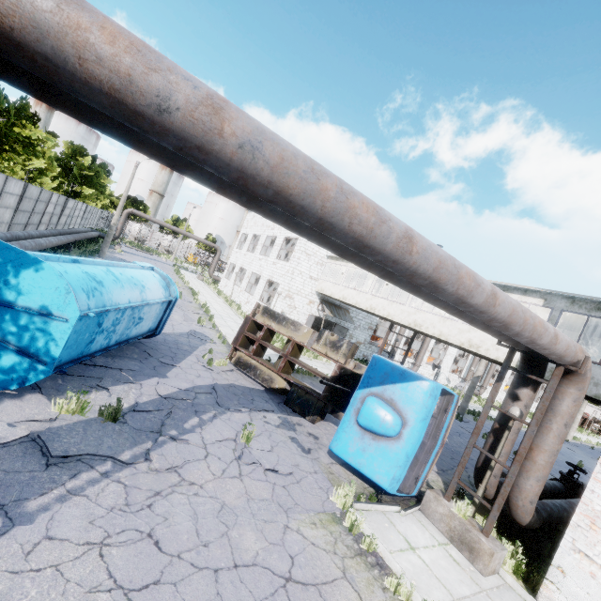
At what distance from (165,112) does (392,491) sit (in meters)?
8.26

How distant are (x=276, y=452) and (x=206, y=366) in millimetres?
4879

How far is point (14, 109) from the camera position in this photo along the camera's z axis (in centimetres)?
1747

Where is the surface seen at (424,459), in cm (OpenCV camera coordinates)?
(323, 413, 780)

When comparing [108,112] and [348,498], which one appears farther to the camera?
[348,498]

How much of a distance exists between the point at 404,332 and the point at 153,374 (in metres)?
24.3

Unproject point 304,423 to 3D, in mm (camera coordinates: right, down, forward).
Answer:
(143, 4158, 10195)

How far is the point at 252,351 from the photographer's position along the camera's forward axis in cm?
1205

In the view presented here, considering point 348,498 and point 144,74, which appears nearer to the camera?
point 144,74

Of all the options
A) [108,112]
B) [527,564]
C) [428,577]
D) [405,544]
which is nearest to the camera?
[108,112]

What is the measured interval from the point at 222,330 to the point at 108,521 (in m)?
13.7

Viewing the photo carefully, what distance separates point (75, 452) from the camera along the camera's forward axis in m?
5.14

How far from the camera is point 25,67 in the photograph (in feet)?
6.61

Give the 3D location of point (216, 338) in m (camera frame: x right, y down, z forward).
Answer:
(-4.48, 2.03, 16.02)

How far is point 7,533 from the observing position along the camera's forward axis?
3678 mm

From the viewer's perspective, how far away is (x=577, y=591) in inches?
227

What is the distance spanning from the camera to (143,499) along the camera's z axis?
4895mm

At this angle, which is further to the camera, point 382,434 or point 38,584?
point 382,434

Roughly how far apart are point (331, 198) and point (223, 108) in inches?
46.8

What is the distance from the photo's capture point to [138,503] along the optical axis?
4.78m

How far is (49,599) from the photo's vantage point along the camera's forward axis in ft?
10.7

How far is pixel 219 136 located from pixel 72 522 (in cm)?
528

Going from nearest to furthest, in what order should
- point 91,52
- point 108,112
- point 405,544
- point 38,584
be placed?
point 91,52 < point 108,112 < point 38,584 < point 405,544
